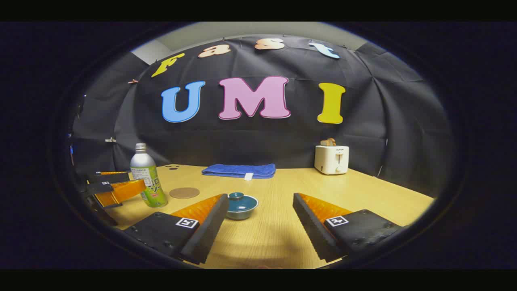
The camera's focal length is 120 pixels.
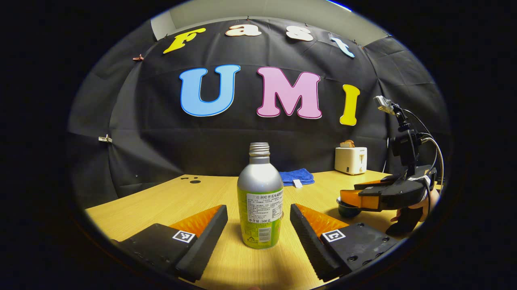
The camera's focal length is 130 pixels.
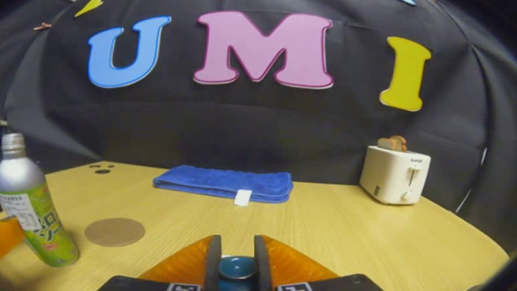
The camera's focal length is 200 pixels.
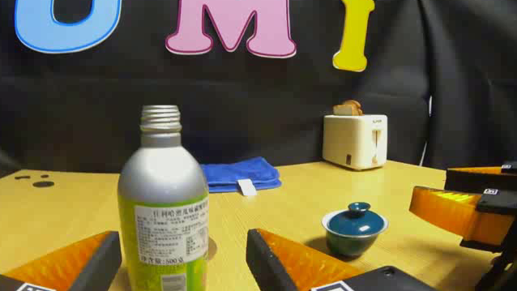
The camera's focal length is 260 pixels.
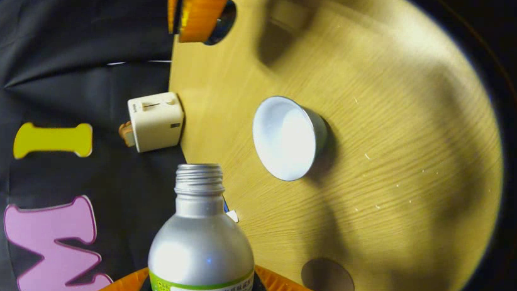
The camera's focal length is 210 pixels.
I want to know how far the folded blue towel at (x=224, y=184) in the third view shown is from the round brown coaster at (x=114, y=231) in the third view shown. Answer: 30.0 cm.
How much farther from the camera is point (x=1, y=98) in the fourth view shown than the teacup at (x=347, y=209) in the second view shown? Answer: 20.6 cm.
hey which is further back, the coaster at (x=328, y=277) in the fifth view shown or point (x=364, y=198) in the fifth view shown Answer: The coaster at (x=328, y=277) in the fifth view shown.
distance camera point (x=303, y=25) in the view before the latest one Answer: 64.9 cm.
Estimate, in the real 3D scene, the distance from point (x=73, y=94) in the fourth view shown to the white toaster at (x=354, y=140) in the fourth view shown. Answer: 71.5 cm.
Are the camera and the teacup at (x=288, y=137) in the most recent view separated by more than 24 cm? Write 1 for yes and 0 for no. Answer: 0
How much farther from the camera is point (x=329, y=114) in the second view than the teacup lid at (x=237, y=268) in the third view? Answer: 53.6 cm.
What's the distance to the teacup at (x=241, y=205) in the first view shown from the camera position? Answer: 19.2 cm.
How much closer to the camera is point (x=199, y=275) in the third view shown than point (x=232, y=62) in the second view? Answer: 47.9 cm.
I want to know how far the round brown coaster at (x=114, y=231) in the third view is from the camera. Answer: 21.0 cm.
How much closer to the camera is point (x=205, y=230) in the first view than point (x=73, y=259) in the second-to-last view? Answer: 3.0 cm.
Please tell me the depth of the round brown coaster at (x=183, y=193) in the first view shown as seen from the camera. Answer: 29.6 cm.
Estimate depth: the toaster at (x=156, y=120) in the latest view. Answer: 48.6 cm.
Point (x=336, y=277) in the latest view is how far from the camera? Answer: 18.3 cm.
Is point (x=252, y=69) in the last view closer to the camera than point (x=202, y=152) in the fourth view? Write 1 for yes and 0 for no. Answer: 1
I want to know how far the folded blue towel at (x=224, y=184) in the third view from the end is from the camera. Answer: 47.9 cm.
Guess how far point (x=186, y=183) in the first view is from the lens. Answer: 38.2 cm.
